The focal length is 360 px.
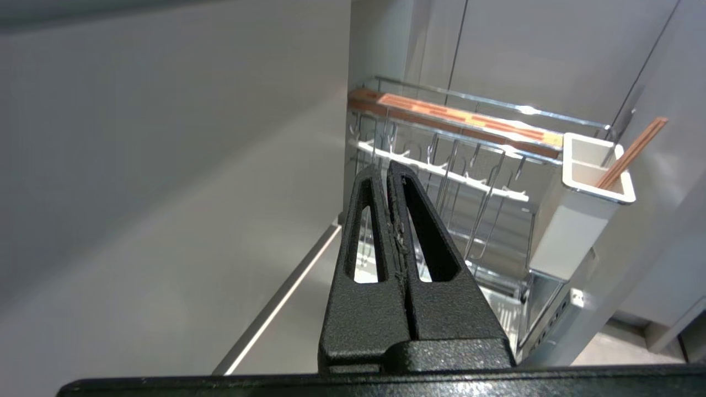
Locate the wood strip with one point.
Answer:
[468, 118]

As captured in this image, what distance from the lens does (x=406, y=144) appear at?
62.0 centimetres

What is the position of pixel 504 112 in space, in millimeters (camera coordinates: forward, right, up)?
(724, 321, 185)

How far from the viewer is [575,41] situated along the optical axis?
608 mm

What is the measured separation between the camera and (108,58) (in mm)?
174

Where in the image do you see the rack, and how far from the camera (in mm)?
(474, 182), 562 mm

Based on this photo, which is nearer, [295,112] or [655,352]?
[295,112]

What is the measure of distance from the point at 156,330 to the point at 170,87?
0.597ft

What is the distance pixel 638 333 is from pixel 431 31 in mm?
911

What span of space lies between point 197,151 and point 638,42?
0.70 m

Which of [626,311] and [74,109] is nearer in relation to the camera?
[74,109]

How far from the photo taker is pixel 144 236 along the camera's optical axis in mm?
232

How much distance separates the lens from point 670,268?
73.7 centimetres

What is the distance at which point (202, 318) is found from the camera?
0.32 metres

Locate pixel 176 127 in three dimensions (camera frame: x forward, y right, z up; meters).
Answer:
(0.224, -0.107, 0.048)

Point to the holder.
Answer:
(593, 182)

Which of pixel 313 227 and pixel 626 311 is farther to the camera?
pixel 626 311

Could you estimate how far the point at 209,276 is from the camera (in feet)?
1.02

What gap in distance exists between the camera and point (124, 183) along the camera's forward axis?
20.5 cm

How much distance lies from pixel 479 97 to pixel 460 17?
156 millimetres
